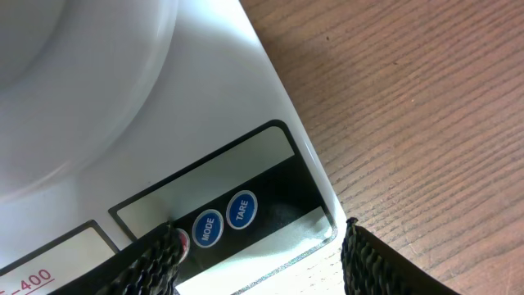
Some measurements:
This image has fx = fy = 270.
Query: For the tool to point directly at the scale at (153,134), does it move up or down in the camera picture?
Result: Up
